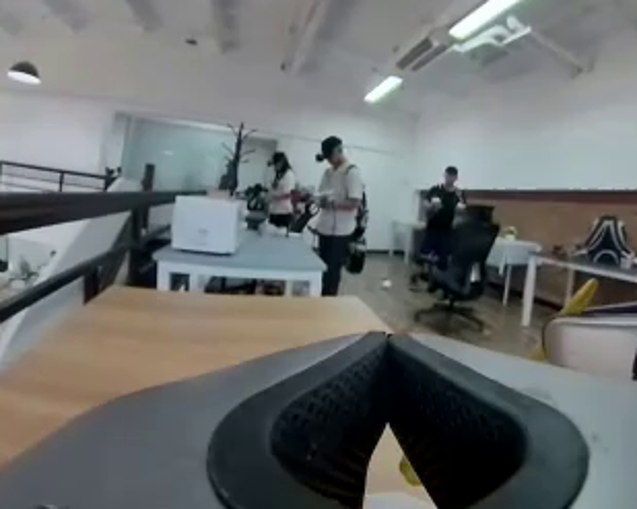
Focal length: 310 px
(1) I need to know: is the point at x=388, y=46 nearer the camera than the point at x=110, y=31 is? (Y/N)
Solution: Y.
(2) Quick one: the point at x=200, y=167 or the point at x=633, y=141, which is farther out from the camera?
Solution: point at x=200, y=167
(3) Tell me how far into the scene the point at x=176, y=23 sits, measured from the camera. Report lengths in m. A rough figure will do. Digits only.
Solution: 4.0
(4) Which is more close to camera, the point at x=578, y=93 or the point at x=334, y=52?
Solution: point at x=578, y=93
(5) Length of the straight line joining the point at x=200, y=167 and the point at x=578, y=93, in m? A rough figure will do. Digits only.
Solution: 5.9
